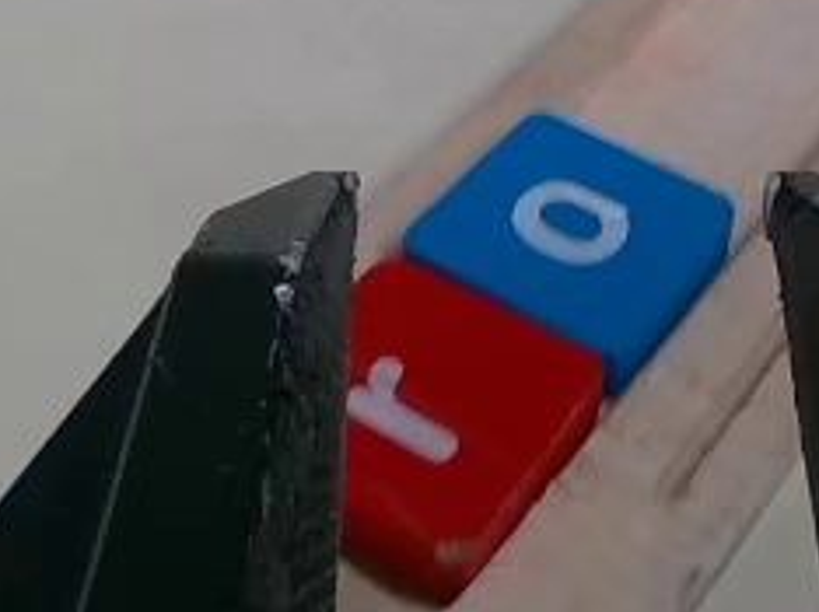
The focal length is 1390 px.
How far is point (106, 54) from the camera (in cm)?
20.6
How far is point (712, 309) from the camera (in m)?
0.170
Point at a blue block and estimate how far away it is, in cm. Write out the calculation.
Location: (568, 229)
Edges: (478, 166), (689, 310)
Span in pixels = √((689 - 478)² + (310 - 166)²) = 255 px
Real span ≈ 3.2 cm
Depth = focal length · real span / span in pixels = 1390 · 3.2 / 255 = 17.4 cm
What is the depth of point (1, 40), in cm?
20.8
